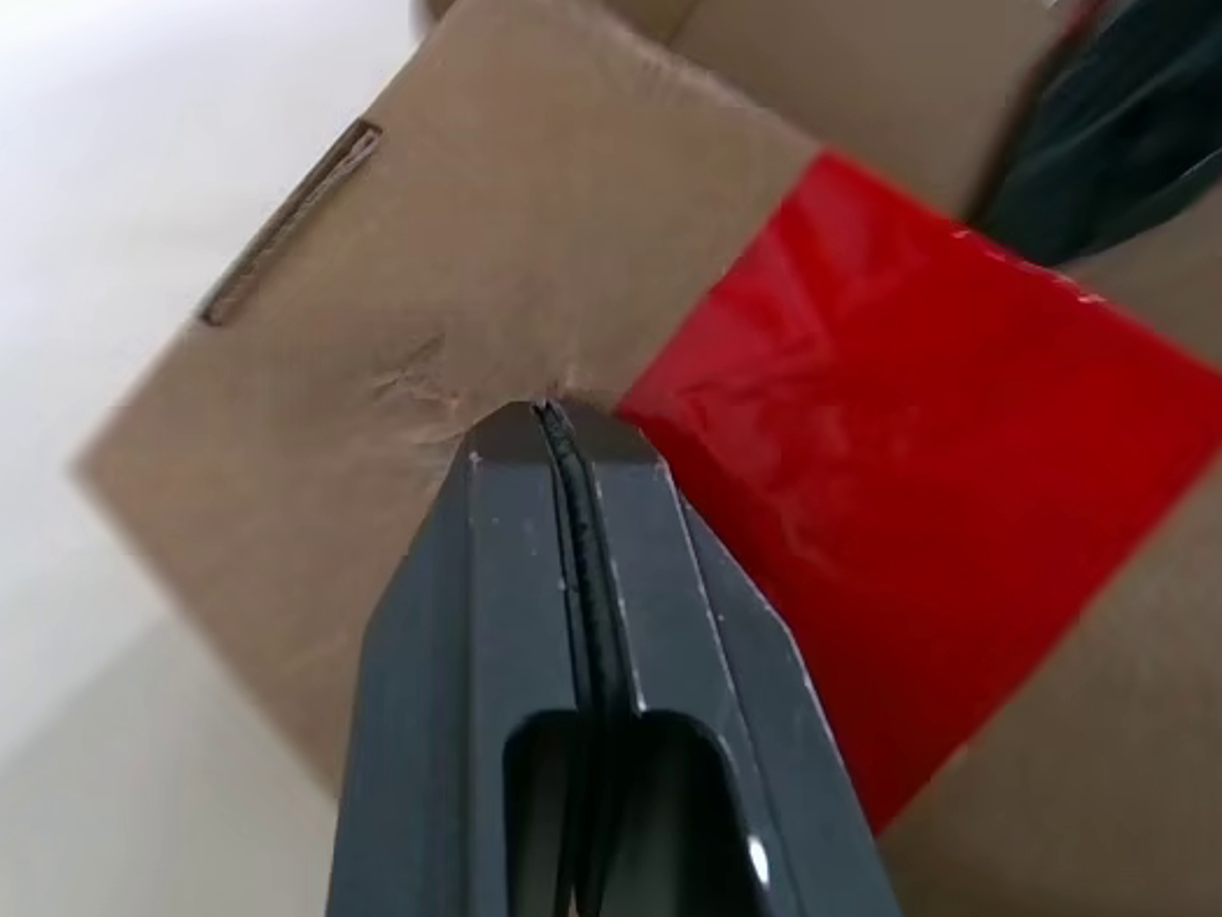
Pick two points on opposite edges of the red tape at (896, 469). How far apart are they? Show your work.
Actual size ≈ 4.6 cm
Edges: (702, 301), (1071, 620)
Size in the image = sqrt((1071 - 702)^2 + (620 - 301)^2) = 488 px
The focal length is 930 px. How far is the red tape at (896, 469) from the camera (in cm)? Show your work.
Distance = focal length * actual size / size in the image = 930 * 4.6 / 488 = 8.8 cm
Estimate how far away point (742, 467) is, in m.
0.10
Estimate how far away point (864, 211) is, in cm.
9.6
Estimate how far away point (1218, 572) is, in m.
0.08
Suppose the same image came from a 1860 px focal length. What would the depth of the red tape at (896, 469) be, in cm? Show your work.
Distance = focal length * actual size / size in the image = 1860 * 4.6 / 488 = 17.5 cm
